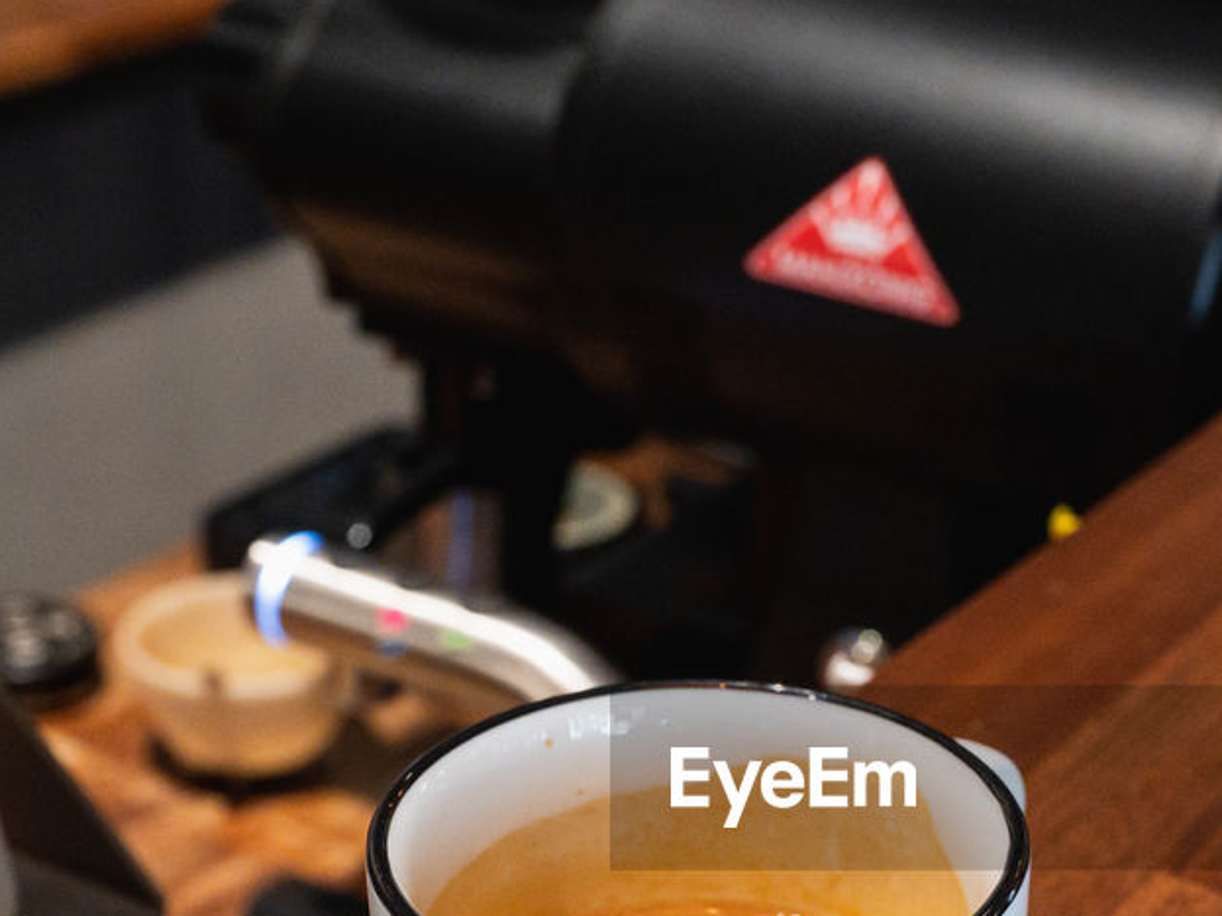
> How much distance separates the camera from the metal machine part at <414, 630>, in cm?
65.1
